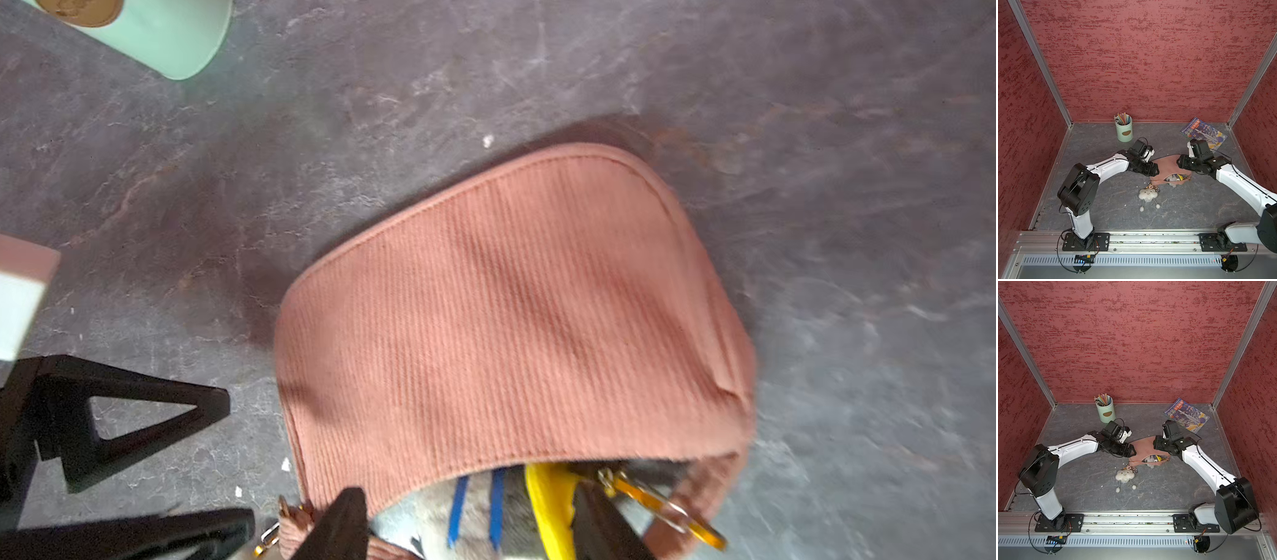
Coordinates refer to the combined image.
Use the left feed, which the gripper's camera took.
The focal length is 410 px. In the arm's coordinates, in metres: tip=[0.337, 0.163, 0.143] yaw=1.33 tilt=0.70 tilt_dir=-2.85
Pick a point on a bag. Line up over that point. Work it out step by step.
Bag: pixel (508, 323)
Where the gripper would land: (551, 427)
Error right in the image ≈ -0.021 m
Error up in the image ≈ 0.043 m
Image right, in the arm's axes = (cos(yaw), sin(yaw)) = (cos(1.33), sin(1.33)) = (0.238, 0.971)
Image up, in the arm's axes = (-sin(yaw), cos(yaw)) = (-0.971, 0.238)
Move = error right · image right + error up · image up = -0.021 · (0.238, 0.971) + 0.043 · (-0.971, 0.238) = (-0.047, -0.010) m
Target = tip + move = (0.337, 0.163) + (-0.047, -0.010) = (0.290, 0.153) m
Length of the move = √((-0.047)² + (-0.010)²) = 0.048 m
Lined up to begin with (within 0.02 m)? 0.048 ≥ 0.02, so no
